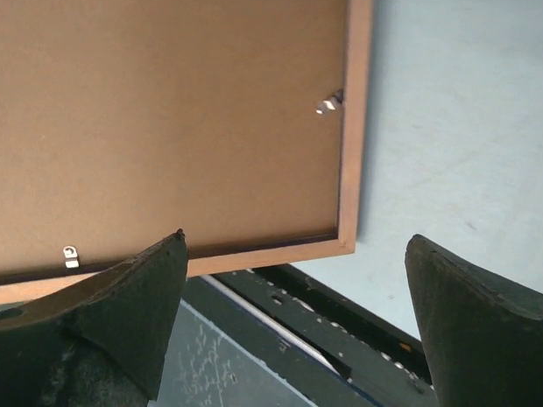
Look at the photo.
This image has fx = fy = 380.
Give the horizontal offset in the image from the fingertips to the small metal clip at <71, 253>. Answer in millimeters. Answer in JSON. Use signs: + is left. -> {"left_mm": 154}
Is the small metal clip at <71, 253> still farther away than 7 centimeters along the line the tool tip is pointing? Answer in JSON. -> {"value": false}
